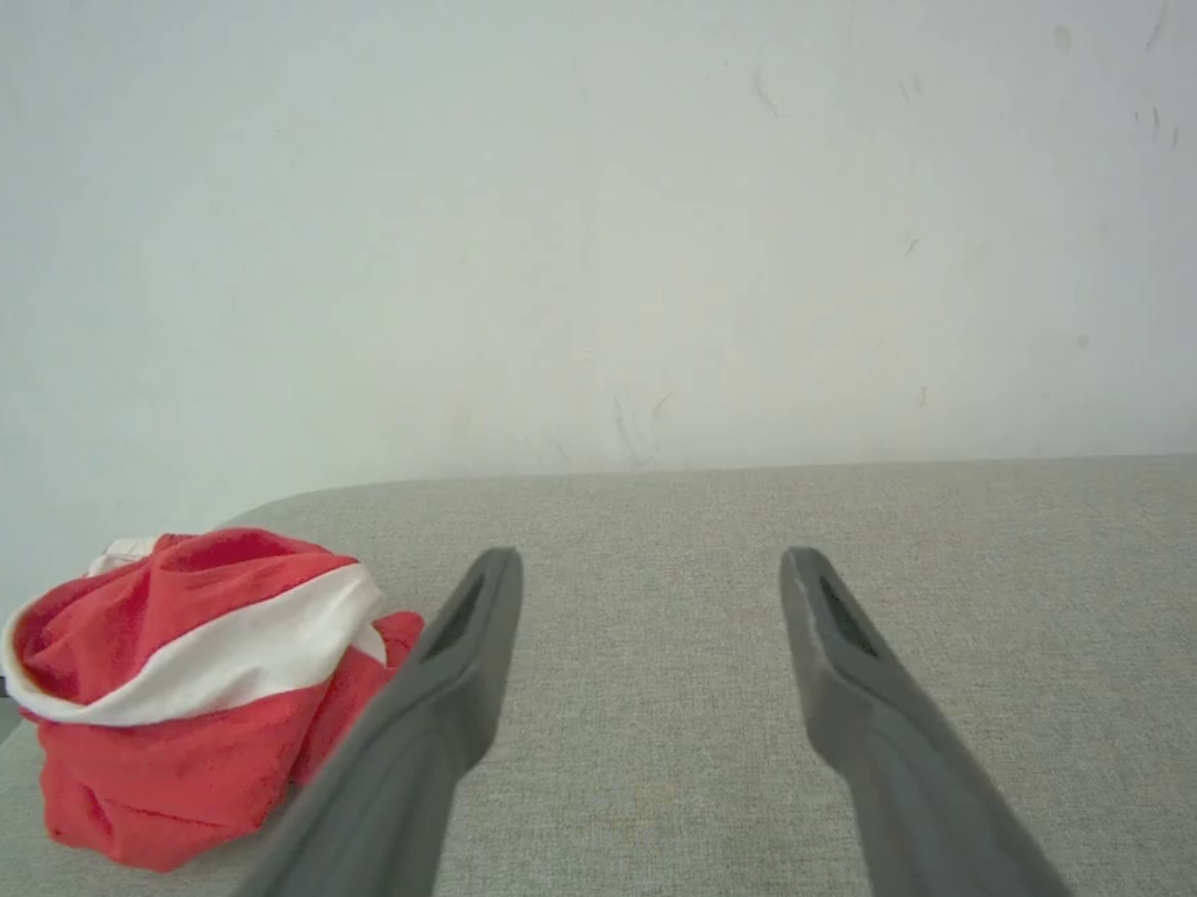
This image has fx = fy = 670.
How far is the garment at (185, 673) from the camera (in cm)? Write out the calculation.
True size ≈ 13.0 cm
Edges: (44, 811), (316, 547)
Size in the image = √((316 − 44)² + (811 − 547)²) = 379 px
Distance = focal length × true size / size in the image = 670 × 13.0 / 379 = 23.0 cm
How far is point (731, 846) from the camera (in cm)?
23.1
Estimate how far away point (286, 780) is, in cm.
22.5
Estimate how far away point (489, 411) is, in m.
0.584
